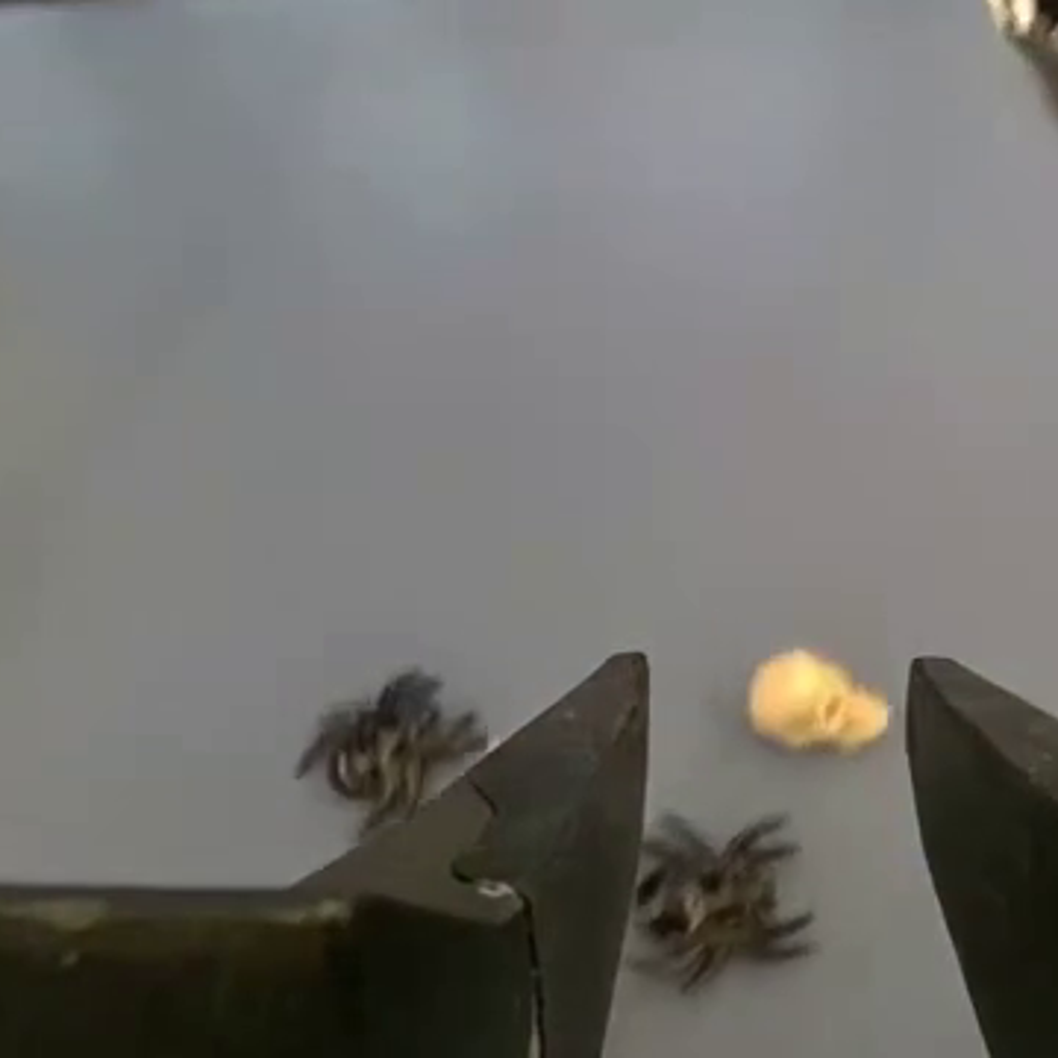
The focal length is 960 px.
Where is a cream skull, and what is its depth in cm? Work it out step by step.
Pixel: (821, 700)
Edge pixels: (747, 700), (886, 700)
Span in the image = 886 - 747 = 139 px
Actual span ≈ 2.6 cm
Distance = focal length * actual span / span in the image = 960 * 2.6 / 139 = 18.0 cm
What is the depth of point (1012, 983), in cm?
7.7
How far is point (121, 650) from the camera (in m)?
0.190
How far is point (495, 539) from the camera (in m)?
0.207
